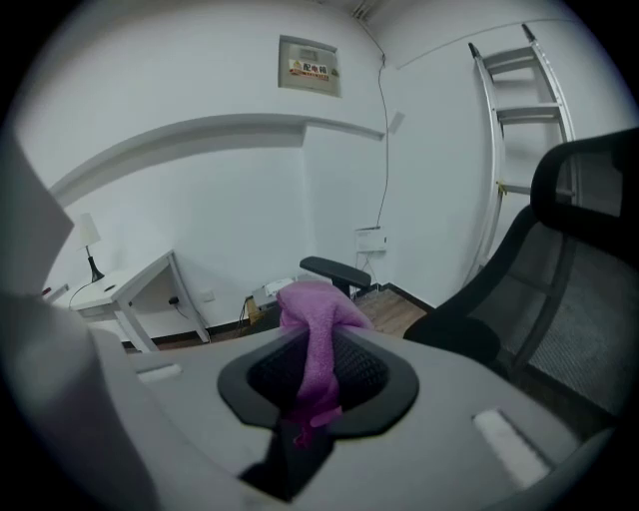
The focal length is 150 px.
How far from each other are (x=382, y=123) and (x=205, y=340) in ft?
7.18

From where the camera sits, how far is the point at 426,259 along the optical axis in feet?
3.22

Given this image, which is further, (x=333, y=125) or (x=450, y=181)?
(x=333, y=125)

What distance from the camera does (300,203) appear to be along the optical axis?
1.00 metres

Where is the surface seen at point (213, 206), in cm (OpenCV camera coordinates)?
(-65.6, -27.4, 76.6)

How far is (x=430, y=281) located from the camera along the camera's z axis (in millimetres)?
987

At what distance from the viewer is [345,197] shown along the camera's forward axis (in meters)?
1.05

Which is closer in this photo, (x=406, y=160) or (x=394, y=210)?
(x=406, y=160)

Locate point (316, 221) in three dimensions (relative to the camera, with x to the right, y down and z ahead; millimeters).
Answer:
(-46, -212, 1027)

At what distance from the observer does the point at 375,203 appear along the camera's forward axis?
45.22 inches

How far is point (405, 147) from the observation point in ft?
2.91

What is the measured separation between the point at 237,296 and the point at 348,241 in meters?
0.94

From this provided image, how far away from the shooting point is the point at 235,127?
667mm

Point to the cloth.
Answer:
(316, 311)

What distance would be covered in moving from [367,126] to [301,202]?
0.76 m

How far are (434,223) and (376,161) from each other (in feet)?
2.12

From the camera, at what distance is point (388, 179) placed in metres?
1.07

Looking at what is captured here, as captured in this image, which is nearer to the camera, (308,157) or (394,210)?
(308,157)
